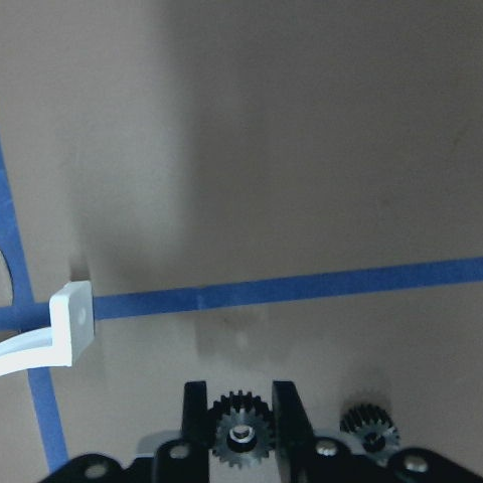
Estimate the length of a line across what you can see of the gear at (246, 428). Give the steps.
Physical span ≈ 1.6 cm
Opposite edges: (216, 431), (271, 426)
Apparent span = √((271 - 216)² + (431 - 426)²) = 55 px
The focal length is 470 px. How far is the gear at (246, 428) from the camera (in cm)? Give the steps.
Depth = focal length · physical span / apparent span = 470 · 1.6 / 55 = 13.7 cm
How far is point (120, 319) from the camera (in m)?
0.188
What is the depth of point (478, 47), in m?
0.161
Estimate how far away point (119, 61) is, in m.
0.165
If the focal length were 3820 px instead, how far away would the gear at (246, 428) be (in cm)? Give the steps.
Depth = focal length · physical span / apparent span = 3820 · 1.6 / 55 = 111.1 cm
